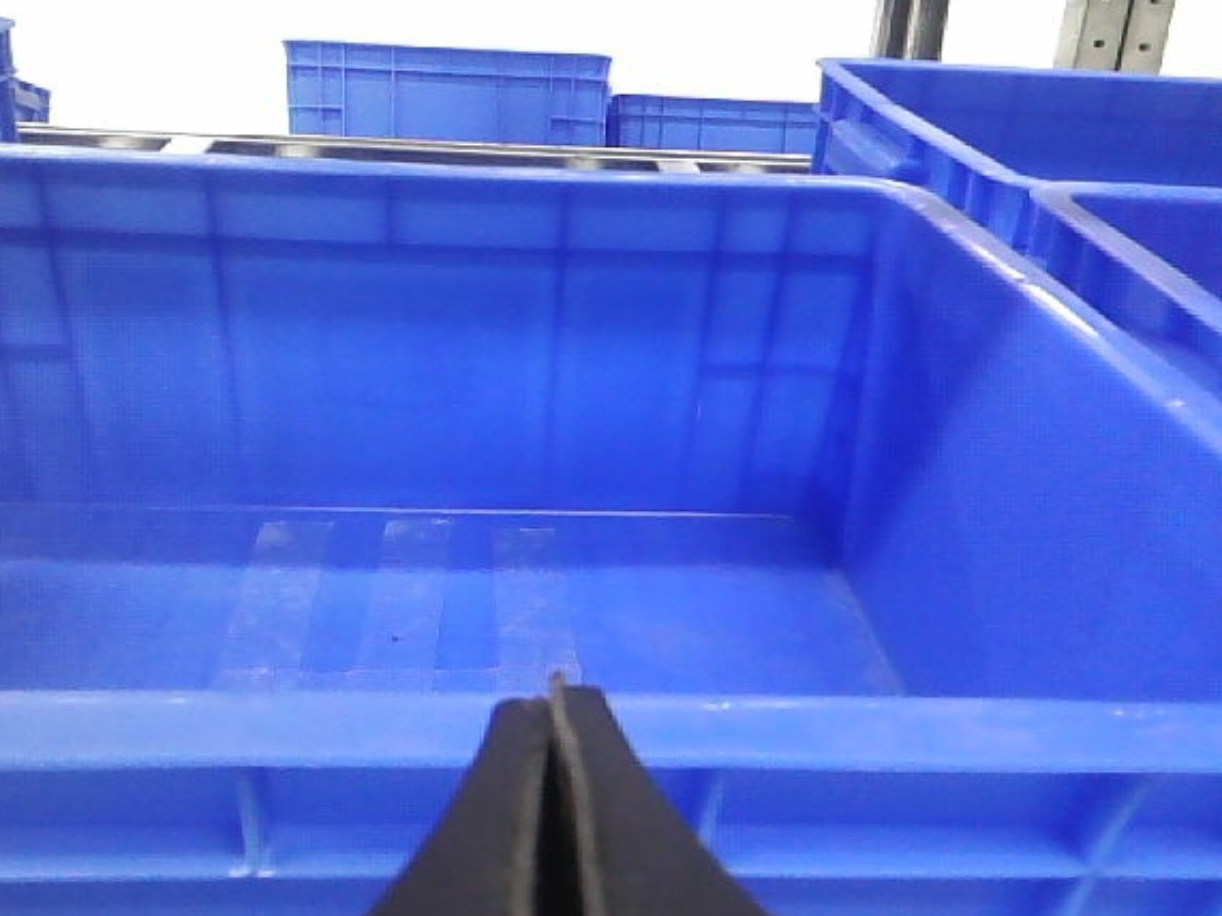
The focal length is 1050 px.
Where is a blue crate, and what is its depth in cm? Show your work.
Location: (358, 90)
Endpoints: (290, 86), (606, 102)
Size in the image = sqrt((606 - 290)^2 + (102 - 86)^2) = 316 px
Actual size ≈ 42.4 cm
Depth = focal length * actual size / size in the image = 1050 * 42.4 / 316 = 140.9 cm
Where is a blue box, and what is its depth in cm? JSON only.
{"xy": [649, 123], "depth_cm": 175.1}
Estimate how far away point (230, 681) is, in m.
0.401
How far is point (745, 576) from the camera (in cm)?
46.2
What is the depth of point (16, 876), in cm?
15.8
